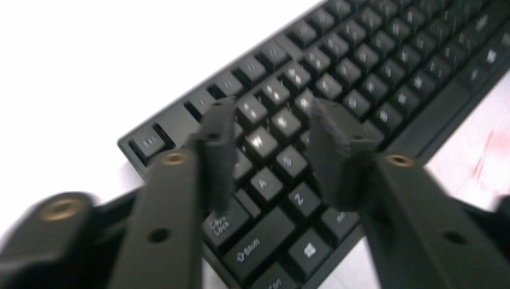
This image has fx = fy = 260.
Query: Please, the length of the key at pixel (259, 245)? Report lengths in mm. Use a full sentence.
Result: At its longest, the key at pixel (259, 245) measures roughly 37 millimetres.
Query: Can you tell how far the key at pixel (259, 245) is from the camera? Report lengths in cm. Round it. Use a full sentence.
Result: The estimated depth of the key at pixel (259, 245) from the camera is 13 centimetres.
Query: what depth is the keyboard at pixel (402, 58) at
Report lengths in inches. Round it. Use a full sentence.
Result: The keyboard at pixel (402, 58) is at a depth of 7 inches.
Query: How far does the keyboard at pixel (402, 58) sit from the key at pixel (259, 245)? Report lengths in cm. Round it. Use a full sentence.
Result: The actual distance between the key at pixel (259, 245) and the keyboard at pixel (402, 58) is close to 15 centimetres.
